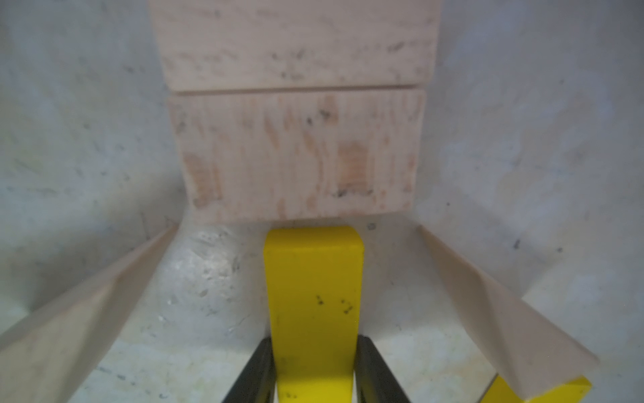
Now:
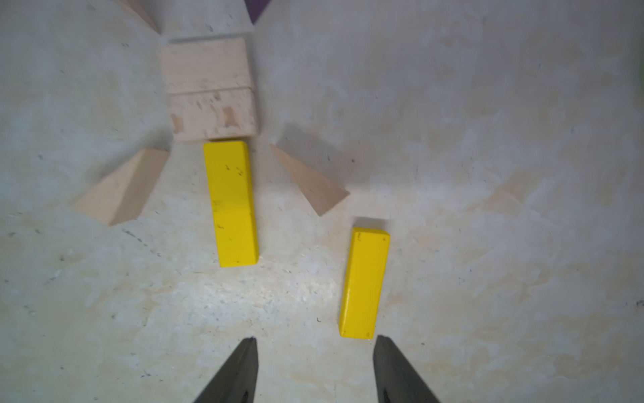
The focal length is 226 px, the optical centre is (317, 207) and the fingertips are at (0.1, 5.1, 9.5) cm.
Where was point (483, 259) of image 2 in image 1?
out of view
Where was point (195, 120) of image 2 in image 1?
[256, 175]
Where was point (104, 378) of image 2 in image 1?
out of view
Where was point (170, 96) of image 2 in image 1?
[183, 101]
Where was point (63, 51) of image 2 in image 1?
out of view
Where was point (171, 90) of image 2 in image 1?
[187, 80]
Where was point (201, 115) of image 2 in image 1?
[276, 160]
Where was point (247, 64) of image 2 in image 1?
[437, 17]
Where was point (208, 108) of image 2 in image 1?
[298, 142]
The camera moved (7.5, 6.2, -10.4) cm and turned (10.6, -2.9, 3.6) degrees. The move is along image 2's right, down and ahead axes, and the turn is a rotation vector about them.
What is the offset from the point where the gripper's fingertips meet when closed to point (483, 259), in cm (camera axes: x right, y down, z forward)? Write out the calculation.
Match in image 1: out of view, so can't triangulate
Estimated depth ≈ 20.7 cm
Right of the camera ≈ 15.2 cm
Down from the camera ≈ 4.4 cm
From the fingertips = (right, down, depth) − fingertips = (15.2, 4.4, 20.7) − (0.1, 5.1, 9.5) = (15.1, -0.7, 11.2) cm
Between the fingers? no
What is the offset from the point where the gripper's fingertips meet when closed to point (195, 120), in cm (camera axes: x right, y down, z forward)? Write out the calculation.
Match in image 1: (256, 175)
Lens distortion: small
Corrected for the turn = (256, 175) rotated by (-10.6, 2.9, -3.6) degrees = (268, 221)
Shift in y = 221 − 120 = 101 px
Pixels from centre = 221 − 207 = 14 px
Depth = (focal length × move down − pixels from centre × move ahead) ÷ shift = (226 × 6.2 − 14 × (-10.4)) ÷ 101 = (1401.2 − (-145.6)) ÷ 101 = 1546.8 ÷ 101 = 15.3 cm
Right of the camera ≈ -8.3 cm
Down from the camera ≈ -5.5 cm
From the fingertips = (right, down, depth) − fingertips = (-8.3, -5.5, 15.3) − (0.1, 5.1, 9.5) = (-8.4, -10.6, 5.8) cm
Between the fingers? no
